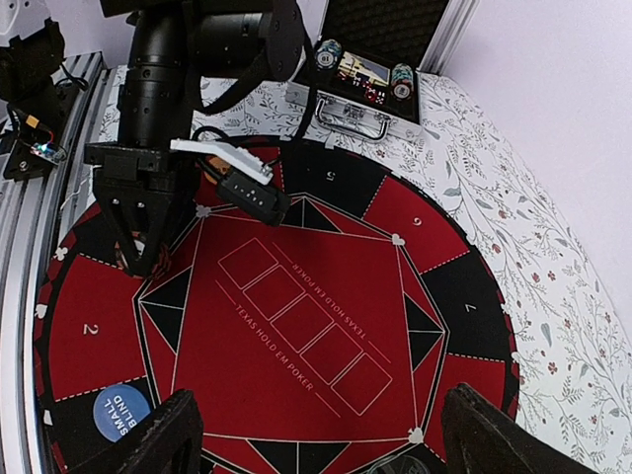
**Measured from the gripper fingertips, where does the metal handle sit? Use inches and the camera axes x right, y down, z forward, and give x, y, z.**
(1.8, -7.6, 14.1)

**How would the fingertips need to move, in inches along the camera axes x right, y down, z forward, to reach the blue disc button? Give x, y, z.**
(-5.9, 3.2, 4.2)

